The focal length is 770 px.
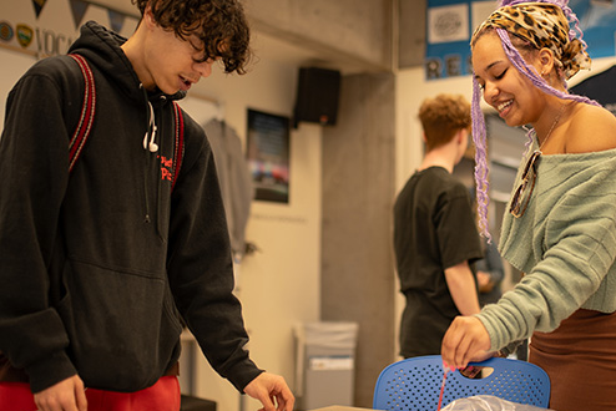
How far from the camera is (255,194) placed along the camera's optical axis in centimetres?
512

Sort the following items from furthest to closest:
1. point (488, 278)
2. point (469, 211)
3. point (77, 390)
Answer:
point (488, 278), point (469, 211), point (77, 390)

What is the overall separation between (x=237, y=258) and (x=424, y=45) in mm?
1970

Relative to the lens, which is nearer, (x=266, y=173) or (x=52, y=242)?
(x=52, y=242)

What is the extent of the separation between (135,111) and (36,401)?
0.52 meters

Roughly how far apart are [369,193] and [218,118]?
1270mm

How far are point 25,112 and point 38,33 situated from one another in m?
2.83

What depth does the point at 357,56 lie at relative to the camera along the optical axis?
16.8 feet

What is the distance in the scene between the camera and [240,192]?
4.77 meters

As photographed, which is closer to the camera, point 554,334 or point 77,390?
point 77,390

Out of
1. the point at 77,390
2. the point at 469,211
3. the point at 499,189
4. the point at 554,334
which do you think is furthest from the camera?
the point at 499,189

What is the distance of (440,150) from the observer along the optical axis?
9.11ft

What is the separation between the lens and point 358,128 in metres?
5.52

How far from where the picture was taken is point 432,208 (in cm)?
263

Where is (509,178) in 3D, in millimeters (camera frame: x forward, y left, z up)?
(5124, -1339, 178)

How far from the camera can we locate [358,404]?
5.31 m

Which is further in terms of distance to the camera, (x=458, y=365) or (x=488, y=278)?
(x=488, y=278)

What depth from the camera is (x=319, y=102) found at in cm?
543

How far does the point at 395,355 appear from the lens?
5315 mm

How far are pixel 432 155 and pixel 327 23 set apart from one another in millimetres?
2295

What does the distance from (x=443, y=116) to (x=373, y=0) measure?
278 centimetres

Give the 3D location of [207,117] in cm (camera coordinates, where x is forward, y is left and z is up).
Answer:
(470, 61, 53)

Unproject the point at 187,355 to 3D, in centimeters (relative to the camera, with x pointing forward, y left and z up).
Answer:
(467, 72, -90)
